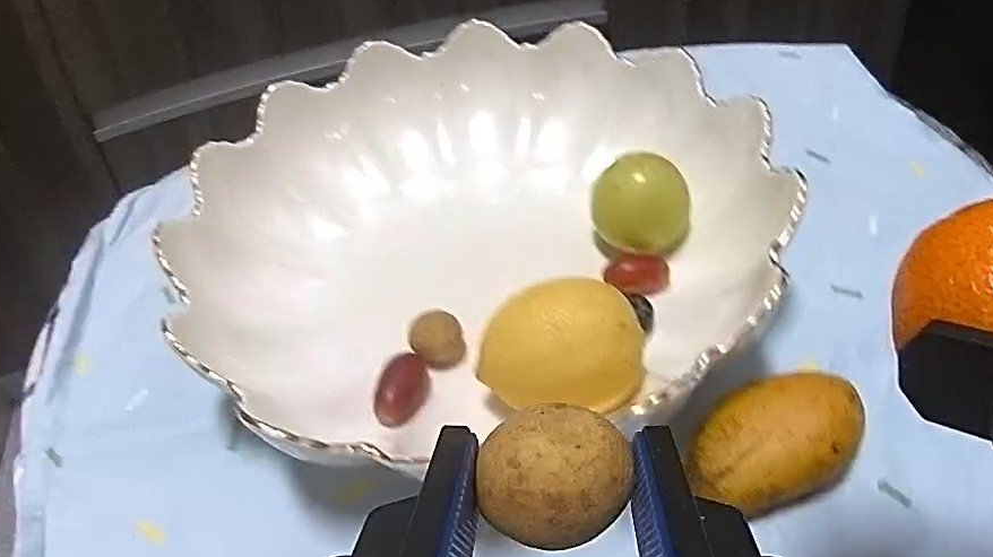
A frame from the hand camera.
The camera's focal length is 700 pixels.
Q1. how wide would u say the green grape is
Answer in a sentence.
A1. The green grape is approximately 4.5 centimeters in width.

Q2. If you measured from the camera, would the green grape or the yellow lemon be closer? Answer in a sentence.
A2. Between the green grape and the yellow lemon, the one that comes first in depth is the yellow lemon.

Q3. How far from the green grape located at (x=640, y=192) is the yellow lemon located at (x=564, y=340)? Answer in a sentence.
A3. From the yellow lemon located at (x=564, y=340) to the green grape located at (x=640, y=192) it is 10.1 centimeters.

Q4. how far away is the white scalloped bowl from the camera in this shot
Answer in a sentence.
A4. The white scalloped bowl is at a depth of 37.4 centimeters.

